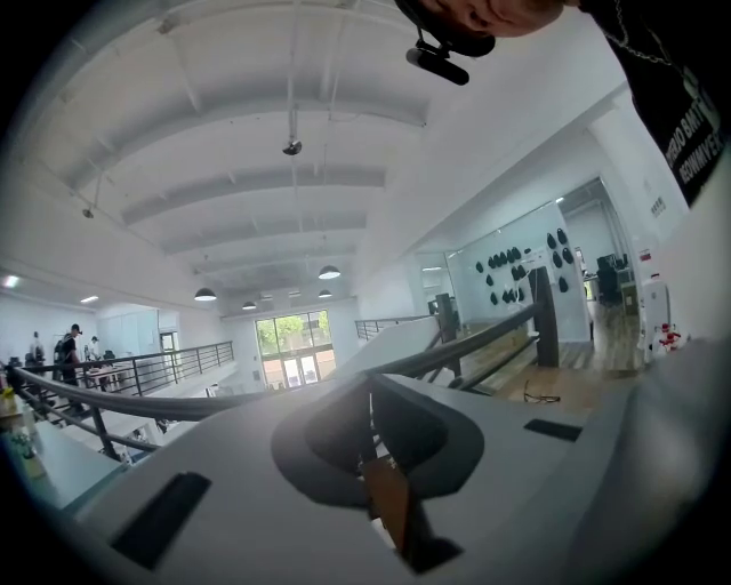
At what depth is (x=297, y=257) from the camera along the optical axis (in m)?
4.912

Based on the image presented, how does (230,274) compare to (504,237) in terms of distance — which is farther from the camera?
(230,274)

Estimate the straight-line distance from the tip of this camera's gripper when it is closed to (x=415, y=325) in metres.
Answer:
2.273

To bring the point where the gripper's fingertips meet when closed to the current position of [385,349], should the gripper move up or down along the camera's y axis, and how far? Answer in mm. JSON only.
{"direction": "down", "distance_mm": 643}

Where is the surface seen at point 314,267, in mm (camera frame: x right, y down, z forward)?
(-1812, -832, 5777)

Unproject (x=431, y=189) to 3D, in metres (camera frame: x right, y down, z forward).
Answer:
(0.834, -1.345, 1.981)

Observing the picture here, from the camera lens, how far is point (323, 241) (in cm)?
466.4

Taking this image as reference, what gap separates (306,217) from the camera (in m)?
3.713

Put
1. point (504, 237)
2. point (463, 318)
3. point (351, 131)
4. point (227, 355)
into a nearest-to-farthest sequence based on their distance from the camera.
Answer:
point (351, 131)
point (504, 237)
point (463, 318)
point (227, 355)

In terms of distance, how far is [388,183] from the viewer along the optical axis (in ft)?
9.567

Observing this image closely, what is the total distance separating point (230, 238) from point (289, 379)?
5.256 metres

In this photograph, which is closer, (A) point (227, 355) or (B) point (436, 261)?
(B) point (436, 261)

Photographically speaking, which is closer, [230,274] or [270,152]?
[270,152]

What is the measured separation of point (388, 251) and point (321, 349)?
4.592 metres

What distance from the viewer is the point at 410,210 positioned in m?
2.498

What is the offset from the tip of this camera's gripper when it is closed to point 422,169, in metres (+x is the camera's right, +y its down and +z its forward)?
(0.749, -1.747, 1.924)

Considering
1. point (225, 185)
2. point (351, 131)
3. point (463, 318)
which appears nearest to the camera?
point (351, 131)

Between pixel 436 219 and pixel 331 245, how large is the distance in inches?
143.85

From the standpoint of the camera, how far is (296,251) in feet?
16.283

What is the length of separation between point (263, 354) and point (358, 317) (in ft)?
12.941

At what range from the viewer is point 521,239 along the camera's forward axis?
2.435 meters

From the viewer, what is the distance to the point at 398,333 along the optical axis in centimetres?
214.2

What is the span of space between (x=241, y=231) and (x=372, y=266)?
334.6 cm

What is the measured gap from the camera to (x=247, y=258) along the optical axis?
4.479 metres

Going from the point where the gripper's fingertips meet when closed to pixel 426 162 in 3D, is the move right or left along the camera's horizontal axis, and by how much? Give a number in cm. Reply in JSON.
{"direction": "right", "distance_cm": 78.3}

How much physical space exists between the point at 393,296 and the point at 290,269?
3.642 meters

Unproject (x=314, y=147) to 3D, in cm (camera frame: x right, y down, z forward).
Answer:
(-76.5, -210.2, 202.6)
